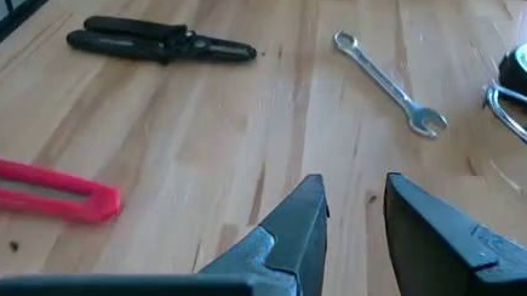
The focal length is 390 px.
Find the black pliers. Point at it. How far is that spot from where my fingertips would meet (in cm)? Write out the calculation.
Where the fingertips would meet: at (359, 190), depth ≈ 10.9 cm
Black pliers: at (115, 37), depth ≈ 34.3 cm
Forward = object depth − fingertip depth = 34.3 − 10.9 = 23.4 cm
Right of the fingertips ≈ -19.2 cm
Down from the fingertips ≈ -9.4 cm
Total distance = √(forward² + right² + down²) = √(23.4² + (-19.2)² + (-9.4)²) = 31.7 cm
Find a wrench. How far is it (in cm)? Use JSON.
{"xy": [423, 115], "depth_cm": 31.3}
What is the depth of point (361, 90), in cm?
33.3
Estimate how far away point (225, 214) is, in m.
0.241
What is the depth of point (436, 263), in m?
0.070
